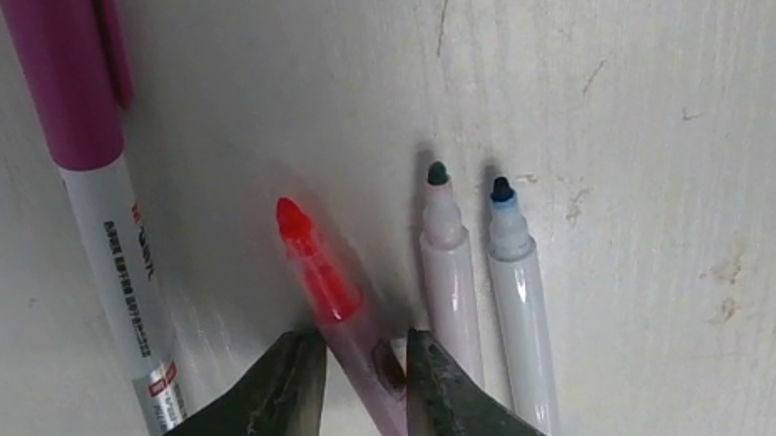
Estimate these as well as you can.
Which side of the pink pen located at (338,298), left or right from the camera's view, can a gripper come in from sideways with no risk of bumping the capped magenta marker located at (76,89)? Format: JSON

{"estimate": "right"}

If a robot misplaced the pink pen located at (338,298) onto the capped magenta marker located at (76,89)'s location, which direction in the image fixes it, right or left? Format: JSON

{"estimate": "right"}

